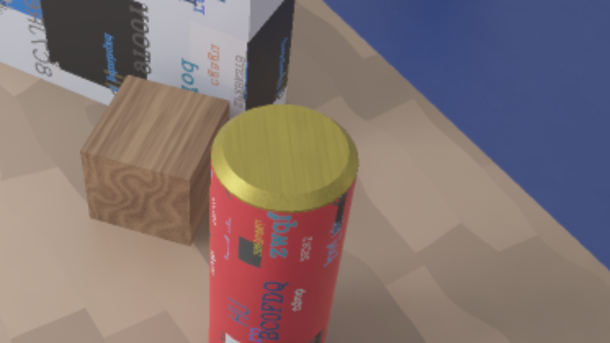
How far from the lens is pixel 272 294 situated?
0.348 m

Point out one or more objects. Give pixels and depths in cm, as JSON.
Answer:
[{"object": "block", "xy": [152, 159], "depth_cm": 43.4}, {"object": "can", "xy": [275, 237], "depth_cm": 32.3}]

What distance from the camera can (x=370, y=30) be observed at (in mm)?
1838

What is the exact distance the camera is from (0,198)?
0.474m

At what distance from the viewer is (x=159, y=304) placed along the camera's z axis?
43.7 centimetres

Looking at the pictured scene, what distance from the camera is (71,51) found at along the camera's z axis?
1.673 feet

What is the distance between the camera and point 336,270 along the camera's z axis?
361mm

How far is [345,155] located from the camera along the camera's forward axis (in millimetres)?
327
